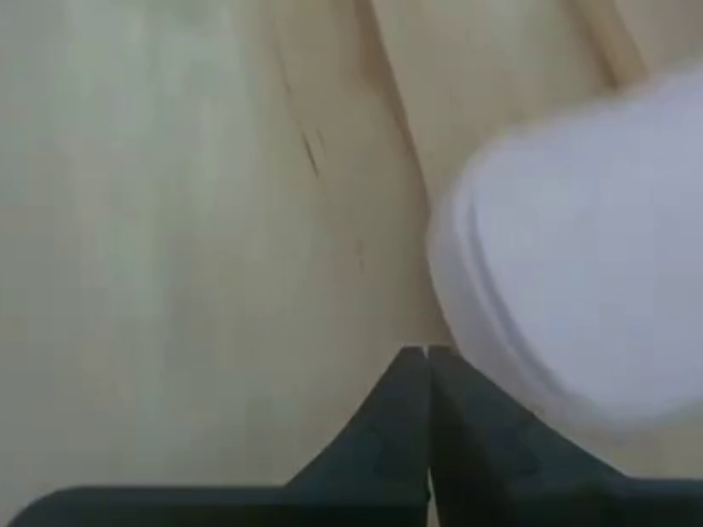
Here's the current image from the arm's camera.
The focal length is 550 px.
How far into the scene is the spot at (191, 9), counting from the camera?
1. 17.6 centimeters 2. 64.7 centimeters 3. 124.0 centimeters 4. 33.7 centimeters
1. 17.6 centimeters
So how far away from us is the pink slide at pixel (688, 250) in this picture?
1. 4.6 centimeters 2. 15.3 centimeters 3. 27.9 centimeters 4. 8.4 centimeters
2. 15.3 centimeters
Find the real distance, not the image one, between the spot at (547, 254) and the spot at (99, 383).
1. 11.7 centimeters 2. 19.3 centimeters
1. 11.7 centimeters
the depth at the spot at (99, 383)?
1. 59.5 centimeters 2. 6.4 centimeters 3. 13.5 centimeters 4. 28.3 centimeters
3. 13.5 centimeters
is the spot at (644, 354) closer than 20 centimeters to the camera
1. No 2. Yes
2. Yes
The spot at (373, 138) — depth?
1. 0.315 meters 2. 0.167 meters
2. 0.167 meters
